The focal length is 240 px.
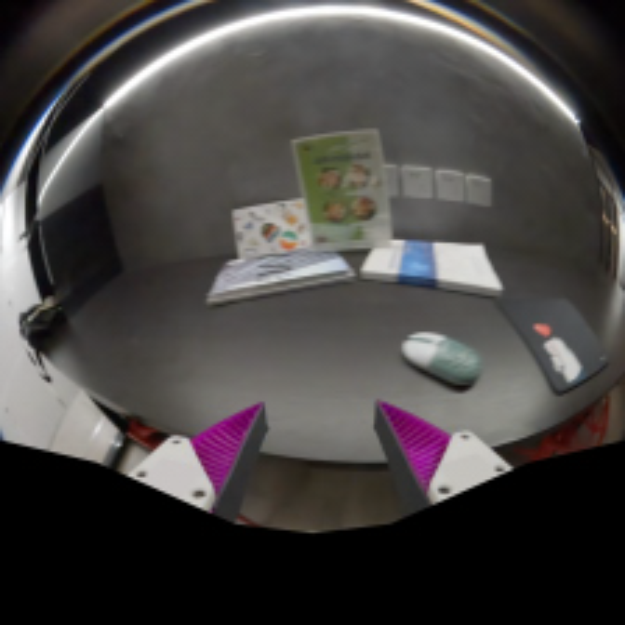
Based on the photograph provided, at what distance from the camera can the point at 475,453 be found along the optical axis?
0.231 ft

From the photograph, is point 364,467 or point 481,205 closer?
point 364,467

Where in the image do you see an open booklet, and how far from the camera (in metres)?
(280, 272), 0.546 metres

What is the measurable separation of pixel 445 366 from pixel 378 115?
2.080 ft

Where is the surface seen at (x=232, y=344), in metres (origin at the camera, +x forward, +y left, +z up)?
(0.358, 0.122, -0.050)

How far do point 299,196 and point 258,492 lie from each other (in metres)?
1.233

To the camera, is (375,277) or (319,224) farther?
(319,224)

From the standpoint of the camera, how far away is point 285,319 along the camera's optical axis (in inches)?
15.85

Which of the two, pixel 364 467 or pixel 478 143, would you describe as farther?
pixel 478 143

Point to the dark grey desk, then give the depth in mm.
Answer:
[280, 350], 337 mm

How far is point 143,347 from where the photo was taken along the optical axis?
14.41 inches

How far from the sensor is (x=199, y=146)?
1.882 feet

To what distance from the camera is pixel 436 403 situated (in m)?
0.230

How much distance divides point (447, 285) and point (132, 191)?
42.94 inches

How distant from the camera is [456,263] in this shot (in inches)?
18.69

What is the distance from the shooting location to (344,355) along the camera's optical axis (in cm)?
31.6

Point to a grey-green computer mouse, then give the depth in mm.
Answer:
(442, 355), 259 mm

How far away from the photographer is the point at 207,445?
0.095m

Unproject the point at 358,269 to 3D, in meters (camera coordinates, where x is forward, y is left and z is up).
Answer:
(0.546, -0.104, 0.097)

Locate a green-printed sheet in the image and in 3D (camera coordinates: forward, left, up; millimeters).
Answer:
(341,182), at (535, -70, 315)

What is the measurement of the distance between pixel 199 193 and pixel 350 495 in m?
1.341
